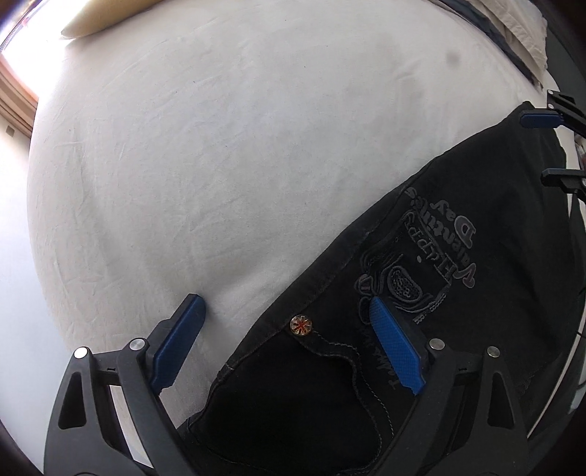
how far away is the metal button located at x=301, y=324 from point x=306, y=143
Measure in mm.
115 millimeters or so.
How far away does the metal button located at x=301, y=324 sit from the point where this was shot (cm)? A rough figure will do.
Close to 12 centimeters.
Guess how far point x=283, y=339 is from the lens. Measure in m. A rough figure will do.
Depth: 0.12 meters.
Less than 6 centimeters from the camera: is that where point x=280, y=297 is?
no
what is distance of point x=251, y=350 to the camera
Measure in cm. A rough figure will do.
About 11 centimeters.
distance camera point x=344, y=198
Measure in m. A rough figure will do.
0.14 meters from the camera.
